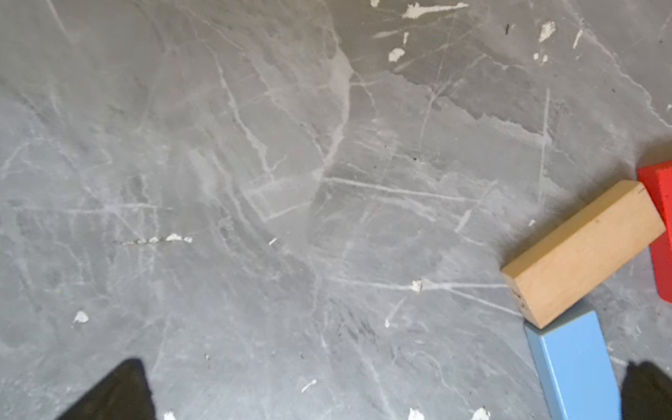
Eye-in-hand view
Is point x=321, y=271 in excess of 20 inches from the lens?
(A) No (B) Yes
(A)
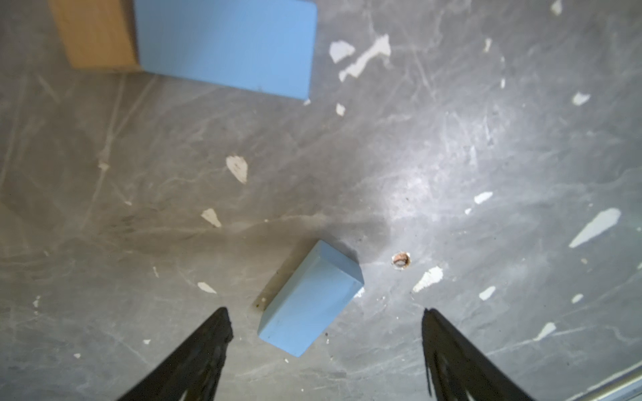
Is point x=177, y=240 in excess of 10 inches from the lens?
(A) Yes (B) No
(B)
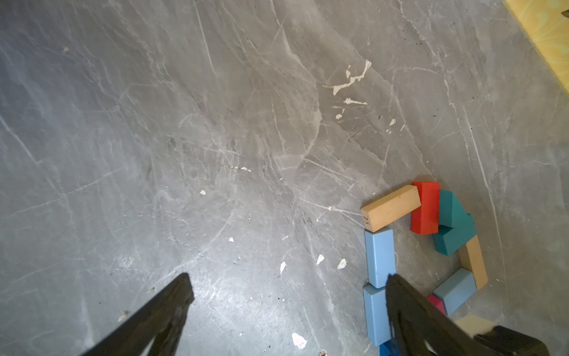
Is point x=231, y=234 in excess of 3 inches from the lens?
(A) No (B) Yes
(B)
